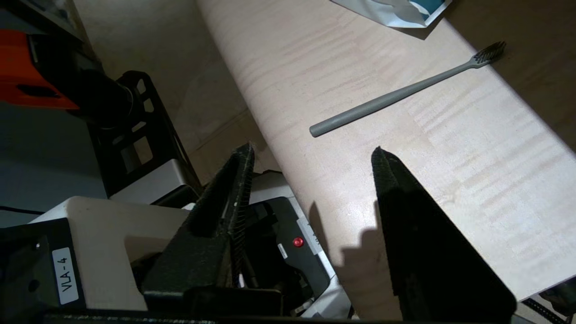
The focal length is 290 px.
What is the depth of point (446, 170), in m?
0.24
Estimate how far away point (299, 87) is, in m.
0.30
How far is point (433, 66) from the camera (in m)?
0.26
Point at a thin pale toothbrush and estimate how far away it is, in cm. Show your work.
Position in the image: (395, 97)
Edges: (311, 135), (504, 48)
Apparent span = sqrt((504 - 311)^2 + (135 - 48)^2) = 212 px
True span ≈ 17.6 cm
Distance = focal length * true span / apparent span = 290 * 17.6 / 212 = 24.1 cm
